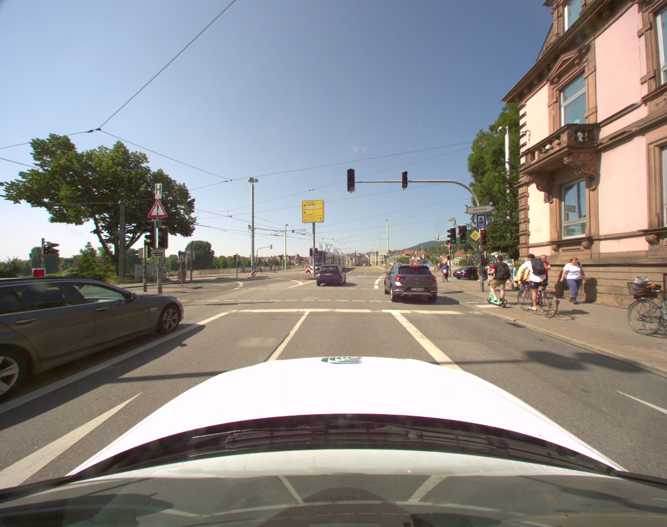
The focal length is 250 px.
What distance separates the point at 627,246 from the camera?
26.2ft

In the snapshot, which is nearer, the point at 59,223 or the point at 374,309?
the point at 374,309

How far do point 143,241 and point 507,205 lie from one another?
23.6m

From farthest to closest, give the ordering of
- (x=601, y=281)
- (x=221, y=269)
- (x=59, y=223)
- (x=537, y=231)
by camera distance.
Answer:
1. (x=221, y=269)
2. (x=59, y=223)
3. (x=537, y=231)
4. (x=601, y=281)

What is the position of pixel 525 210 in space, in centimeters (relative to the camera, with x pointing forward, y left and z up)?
(1238, -931, 254)

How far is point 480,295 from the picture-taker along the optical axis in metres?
11.6

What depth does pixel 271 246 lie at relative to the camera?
49.3 metres

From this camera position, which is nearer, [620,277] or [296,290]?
[620,277]

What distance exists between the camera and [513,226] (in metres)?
16.3

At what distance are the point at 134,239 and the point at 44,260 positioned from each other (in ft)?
42.1

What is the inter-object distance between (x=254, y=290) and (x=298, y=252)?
1051 cm

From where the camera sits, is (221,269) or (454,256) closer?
(454,256)

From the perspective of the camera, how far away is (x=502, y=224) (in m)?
17.4

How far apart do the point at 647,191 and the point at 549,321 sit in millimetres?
5266

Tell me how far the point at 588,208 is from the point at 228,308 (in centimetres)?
1363

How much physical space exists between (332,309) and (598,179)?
34.3 feet

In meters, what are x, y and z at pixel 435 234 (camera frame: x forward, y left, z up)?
(37.28, -14.59, 4.00)

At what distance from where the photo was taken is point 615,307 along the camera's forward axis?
26.2 ft

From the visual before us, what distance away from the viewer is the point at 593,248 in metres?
9.06

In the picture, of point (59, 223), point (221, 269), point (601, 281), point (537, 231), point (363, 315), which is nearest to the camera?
point (363, 315)

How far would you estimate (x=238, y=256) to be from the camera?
3350cm

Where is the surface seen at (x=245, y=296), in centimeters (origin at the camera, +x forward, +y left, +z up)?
(1222, 455, -166)
